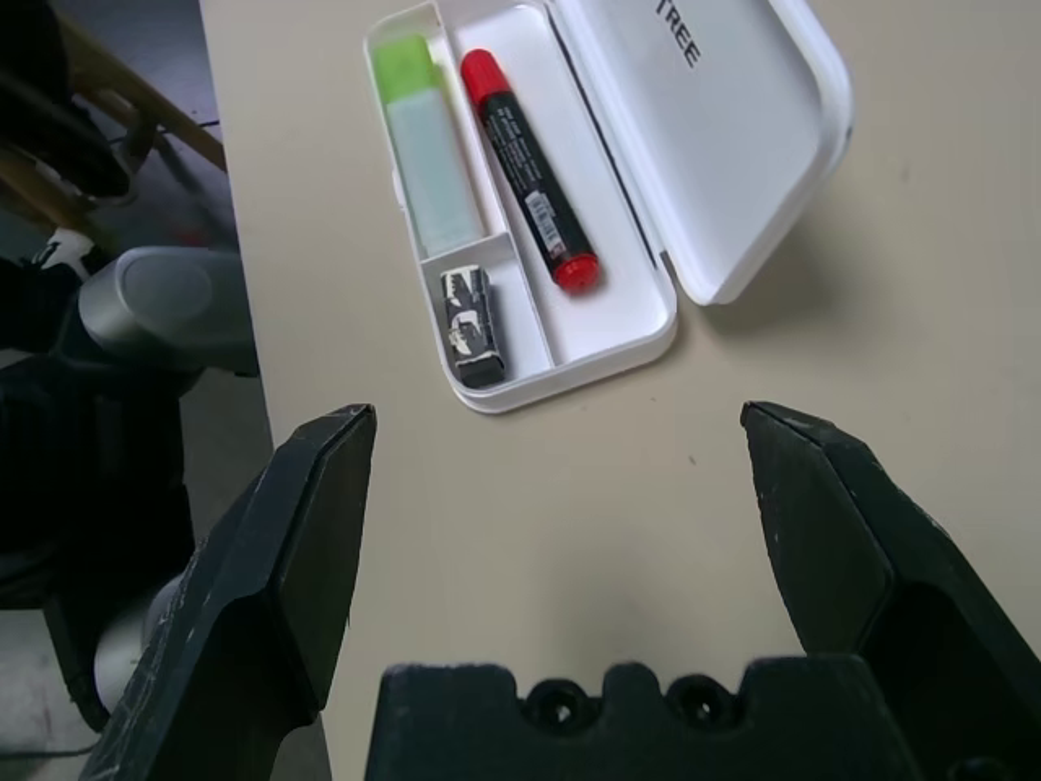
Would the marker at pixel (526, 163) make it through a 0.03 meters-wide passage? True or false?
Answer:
true
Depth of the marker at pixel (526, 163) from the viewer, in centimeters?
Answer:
It's 25 centimeters away.
